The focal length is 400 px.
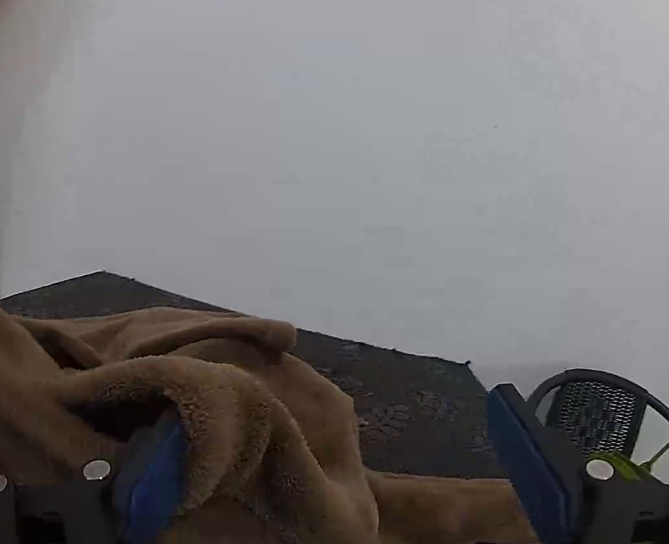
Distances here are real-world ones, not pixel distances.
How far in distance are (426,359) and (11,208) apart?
1.109 meters

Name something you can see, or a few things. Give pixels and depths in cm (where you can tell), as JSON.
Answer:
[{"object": "black wicker chair", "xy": [594, 410], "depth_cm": 74.1}, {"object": "green bag", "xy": [622, 465]}]

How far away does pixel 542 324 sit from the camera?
801 mm

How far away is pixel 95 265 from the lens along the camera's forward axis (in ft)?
2.677

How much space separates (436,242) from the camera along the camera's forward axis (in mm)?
780

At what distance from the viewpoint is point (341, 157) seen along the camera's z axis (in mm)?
754

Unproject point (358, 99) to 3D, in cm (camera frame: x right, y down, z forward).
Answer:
(4.6, -33.6, 73.1)

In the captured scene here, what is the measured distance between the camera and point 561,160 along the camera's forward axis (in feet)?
2.405

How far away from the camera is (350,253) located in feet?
2.596

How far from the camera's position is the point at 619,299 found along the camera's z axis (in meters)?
0.782

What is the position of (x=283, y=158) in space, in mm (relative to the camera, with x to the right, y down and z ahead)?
(-100, -222, 758)

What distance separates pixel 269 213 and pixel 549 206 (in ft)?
1.915

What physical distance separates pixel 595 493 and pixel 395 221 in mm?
732

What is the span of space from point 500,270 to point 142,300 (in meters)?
0.735

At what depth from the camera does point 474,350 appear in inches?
32.26
